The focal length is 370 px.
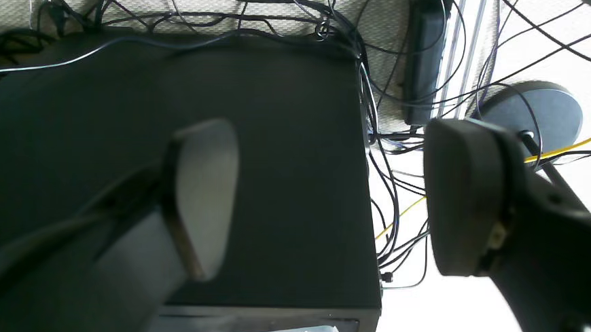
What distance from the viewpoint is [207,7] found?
0.622 meters

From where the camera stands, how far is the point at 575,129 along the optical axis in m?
0.669

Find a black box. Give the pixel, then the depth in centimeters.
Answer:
(134, 155), 40.7 centimeters

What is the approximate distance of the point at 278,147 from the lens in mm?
403

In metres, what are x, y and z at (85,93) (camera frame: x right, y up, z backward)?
(-0.261, 0.092, -0.499)

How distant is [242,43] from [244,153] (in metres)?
0.284

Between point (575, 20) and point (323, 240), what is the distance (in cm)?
58.7

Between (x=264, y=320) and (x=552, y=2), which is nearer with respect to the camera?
(x=264, y=320)

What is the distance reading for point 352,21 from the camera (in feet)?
1.995

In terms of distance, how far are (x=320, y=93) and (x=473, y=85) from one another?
33.0cm

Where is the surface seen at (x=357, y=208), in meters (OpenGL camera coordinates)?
(0.057, -0.038, -0.328)

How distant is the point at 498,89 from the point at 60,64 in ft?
2.318

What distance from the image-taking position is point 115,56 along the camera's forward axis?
1.899 feet

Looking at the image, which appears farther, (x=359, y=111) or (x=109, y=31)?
(x=109, y=31)

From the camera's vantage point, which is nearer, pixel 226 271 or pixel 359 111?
pixel 226 271

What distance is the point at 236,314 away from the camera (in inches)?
10.73

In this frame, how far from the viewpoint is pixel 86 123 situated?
17.77 inches

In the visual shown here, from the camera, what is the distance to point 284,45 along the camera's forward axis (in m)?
0.604
